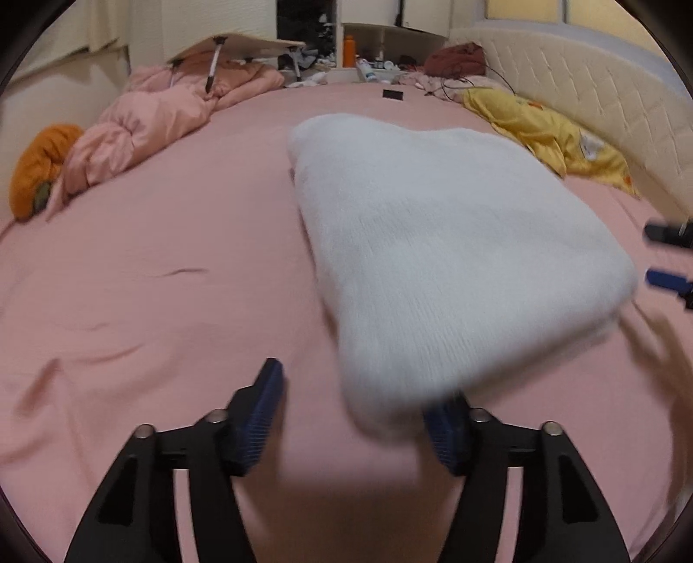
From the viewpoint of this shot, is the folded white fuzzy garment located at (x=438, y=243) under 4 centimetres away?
No
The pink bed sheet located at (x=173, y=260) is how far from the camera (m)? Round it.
0.19 metres
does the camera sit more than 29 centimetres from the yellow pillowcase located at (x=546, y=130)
Yes
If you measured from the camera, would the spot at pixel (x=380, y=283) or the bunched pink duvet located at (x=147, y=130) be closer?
The spot at pixel (x=380, y=283)
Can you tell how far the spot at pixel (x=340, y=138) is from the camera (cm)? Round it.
17 centimetres
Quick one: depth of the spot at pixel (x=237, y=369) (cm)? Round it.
13 centimetres
